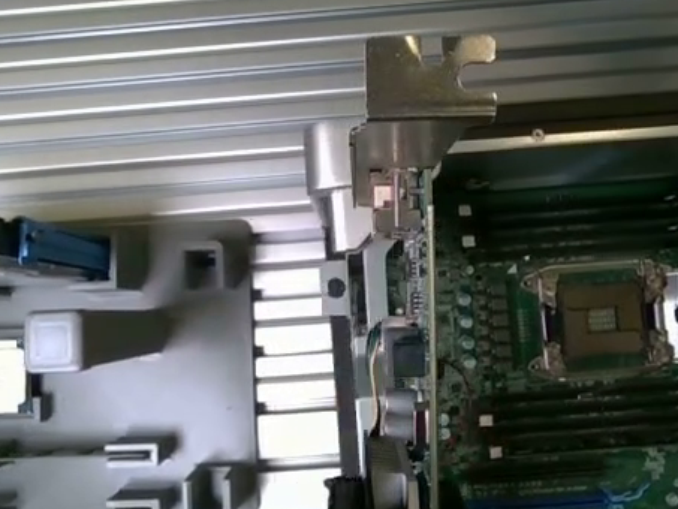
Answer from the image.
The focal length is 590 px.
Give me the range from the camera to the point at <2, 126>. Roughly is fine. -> 44cm.
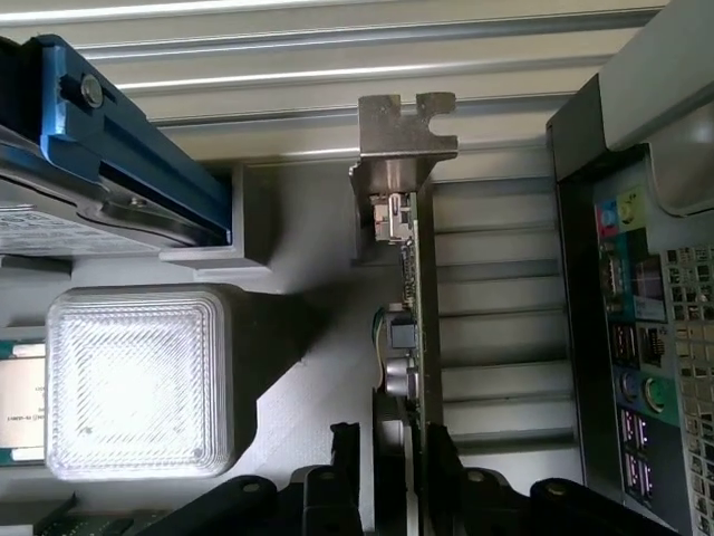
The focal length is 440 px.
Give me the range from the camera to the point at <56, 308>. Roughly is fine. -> 6cm.
